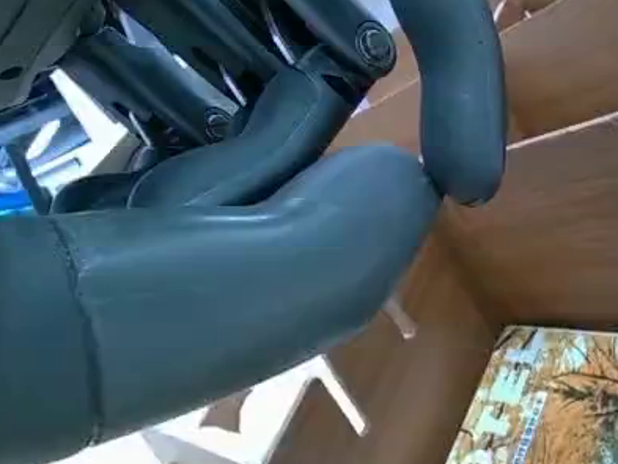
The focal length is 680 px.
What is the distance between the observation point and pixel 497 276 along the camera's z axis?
157mm

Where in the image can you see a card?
(579, 423)

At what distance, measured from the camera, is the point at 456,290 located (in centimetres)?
16.9

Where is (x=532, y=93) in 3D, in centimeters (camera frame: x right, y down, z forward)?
(6.2, -3.9, 18.1)

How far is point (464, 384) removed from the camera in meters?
0.166

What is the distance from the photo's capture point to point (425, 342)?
165 mm

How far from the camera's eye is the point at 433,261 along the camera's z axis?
0.167 m

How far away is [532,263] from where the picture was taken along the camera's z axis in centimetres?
14.6

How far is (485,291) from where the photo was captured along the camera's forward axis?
6.51 inches

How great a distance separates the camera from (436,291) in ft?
0.550

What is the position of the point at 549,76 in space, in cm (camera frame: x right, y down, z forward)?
(6.5, -4.2, 17.3)
